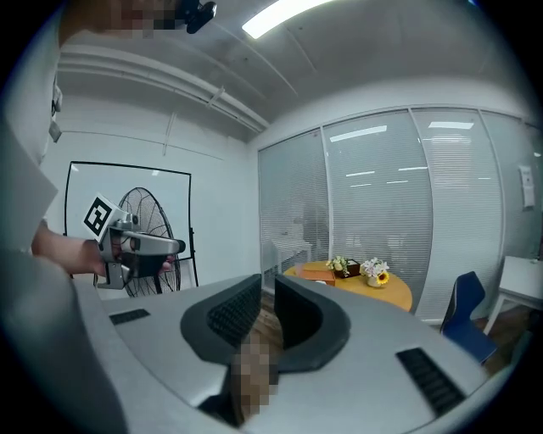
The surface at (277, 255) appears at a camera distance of 1.92 metres.
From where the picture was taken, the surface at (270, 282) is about 2.01 metres away.
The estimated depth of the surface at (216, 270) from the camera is 1.72 metres.
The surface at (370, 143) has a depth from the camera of 1.11 metres.
